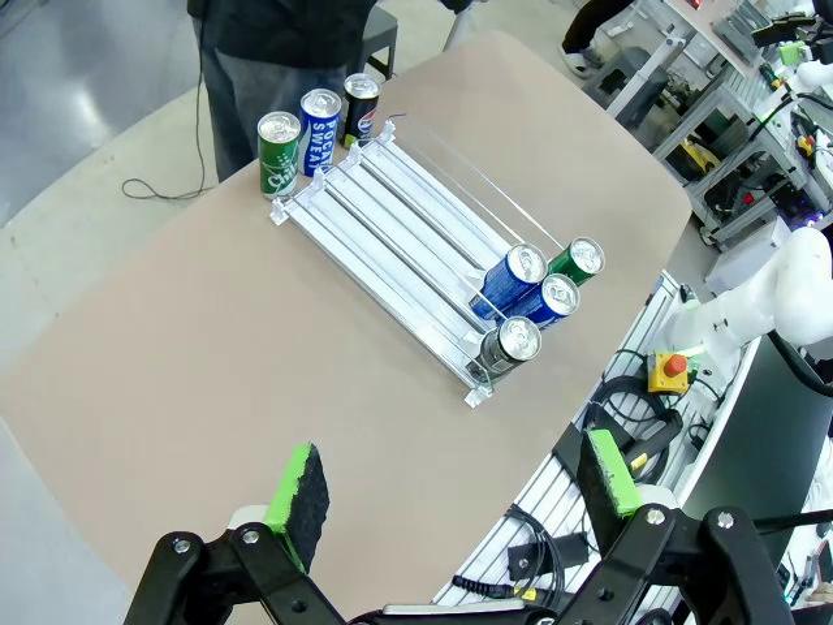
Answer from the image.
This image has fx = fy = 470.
- distance camera to the can rack (centimetres): 66
- width (the Pepsi can at pixel column 522, row 267) (centimetres): 5
